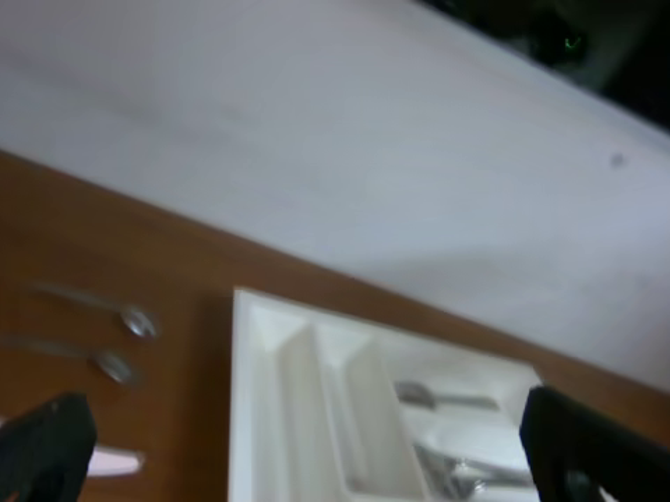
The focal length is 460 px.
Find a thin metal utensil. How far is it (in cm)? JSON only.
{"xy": [106, 360], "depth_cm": 41.4}
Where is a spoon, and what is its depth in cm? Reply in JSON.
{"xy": [413, 392], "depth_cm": 54.7}
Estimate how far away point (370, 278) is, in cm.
74.3
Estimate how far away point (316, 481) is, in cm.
38.8
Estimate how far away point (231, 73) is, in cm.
57.9
